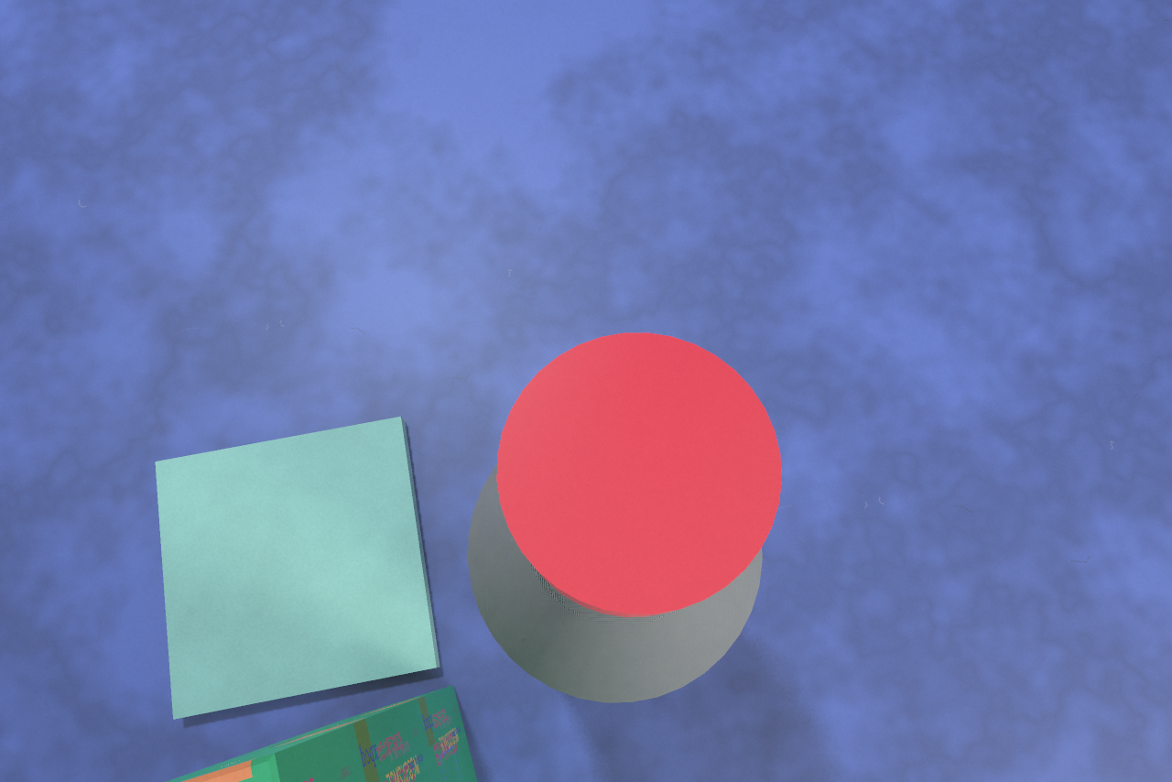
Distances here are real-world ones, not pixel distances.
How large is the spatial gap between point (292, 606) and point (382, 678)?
39 mm

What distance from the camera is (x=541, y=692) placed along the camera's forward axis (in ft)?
1.018

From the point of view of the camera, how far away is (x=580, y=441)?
0.097 metres

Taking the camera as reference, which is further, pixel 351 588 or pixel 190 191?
pixel 190 191

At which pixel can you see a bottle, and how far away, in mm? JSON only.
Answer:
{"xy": [625, 517], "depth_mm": 95}

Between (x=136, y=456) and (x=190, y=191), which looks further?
(x=190, y=191)

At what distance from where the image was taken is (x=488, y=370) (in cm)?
33.9

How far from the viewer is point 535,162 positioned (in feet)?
1.185

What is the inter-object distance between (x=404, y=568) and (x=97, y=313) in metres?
0.155

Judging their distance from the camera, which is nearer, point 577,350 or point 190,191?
point 577,350

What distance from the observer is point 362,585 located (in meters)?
0.312

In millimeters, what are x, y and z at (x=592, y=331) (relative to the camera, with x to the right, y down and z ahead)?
(3, -22, 343)

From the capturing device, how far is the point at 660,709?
309 mm

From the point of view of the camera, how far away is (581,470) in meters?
0.096

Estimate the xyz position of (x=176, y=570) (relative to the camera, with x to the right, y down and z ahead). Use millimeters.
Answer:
(-141, 61, 314)

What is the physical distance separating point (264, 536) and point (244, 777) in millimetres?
195

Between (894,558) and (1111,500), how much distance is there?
0.082 meters

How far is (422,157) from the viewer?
1.188ft
